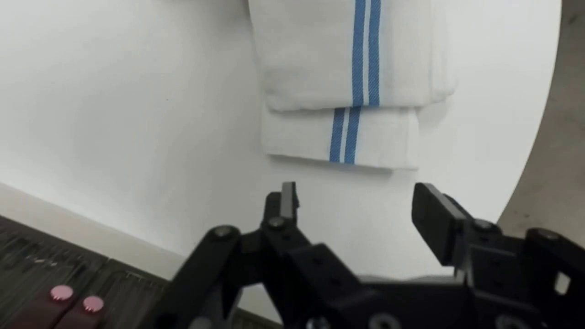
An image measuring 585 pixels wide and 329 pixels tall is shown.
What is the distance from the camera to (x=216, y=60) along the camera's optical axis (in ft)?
1.108

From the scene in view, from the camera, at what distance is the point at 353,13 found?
0.285m

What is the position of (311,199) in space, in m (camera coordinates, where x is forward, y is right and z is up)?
(0.389, 0.022, -0.040)

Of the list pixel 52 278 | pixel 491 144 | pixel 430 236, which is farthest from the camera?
pixel 491 144

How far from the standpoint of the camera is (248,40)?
1.100ft

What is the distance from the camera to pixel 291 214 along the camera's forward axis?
13.3cm

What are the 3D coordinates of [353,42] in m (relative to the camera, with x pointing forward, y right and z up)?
(0.290, 0.053, 0.106)

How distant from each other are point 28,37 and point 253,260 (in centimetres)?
34.9

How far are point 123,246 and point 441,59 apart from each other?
0.370 m

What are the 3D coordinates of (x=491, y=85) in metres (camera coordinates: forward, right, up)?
(0.370, 0.220, 0.088)

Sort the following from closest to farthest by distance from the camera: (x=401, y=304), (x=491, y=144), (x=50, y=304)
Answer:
1. (x=401, y=304)
2. (x=50, y=304)
3. (x=491, y=144)

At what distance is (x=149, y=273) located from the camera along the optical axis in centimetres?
34.2

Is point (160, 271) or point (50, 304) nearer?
point (50, 304)

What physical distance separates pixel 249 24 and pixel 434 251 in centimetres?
27.7

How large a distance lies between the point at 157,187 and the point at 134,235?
6.6 cm

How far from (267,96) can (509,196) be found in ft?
1.059

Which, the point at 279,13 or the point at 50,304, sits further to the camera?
the point at 279,13

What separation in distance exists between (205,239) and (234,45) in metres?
0.266

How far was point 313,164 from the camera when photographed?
377 millimetres

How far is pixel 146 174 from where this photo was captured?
0.365m

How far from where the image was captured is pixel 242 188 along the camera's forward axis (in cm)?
37.8

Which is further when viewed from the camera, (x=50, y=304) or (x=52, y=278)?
(x=52, y=278)

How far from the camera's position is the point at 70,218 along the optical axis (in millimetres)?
359
